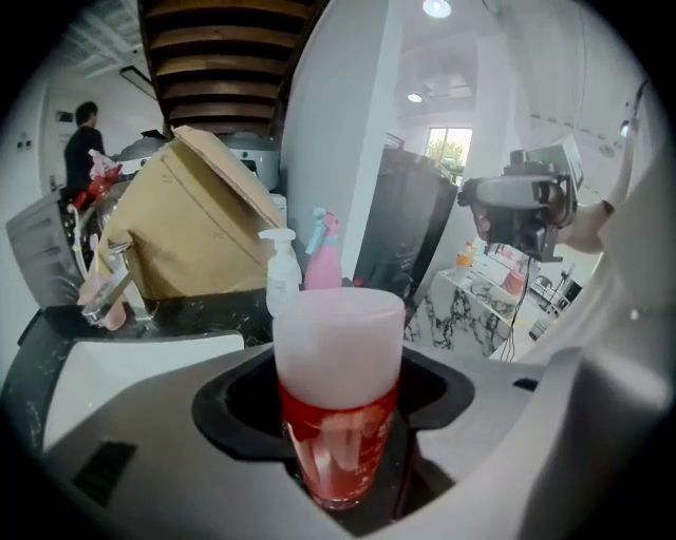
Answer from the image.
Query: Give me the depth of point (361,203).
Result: 61 centimeters
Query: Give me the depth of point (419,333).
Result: 87 centimeters
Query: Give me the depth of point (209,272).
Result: 28 centimeters
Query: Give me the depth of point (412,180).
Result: 74 centimeters
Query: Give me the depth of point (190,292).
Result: 29 centimeters
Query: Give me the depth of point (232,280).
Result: 32 centimeters
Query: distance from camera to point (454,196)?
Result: 100 centimeters
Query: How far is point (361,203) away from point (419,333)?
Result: 82 centimeters
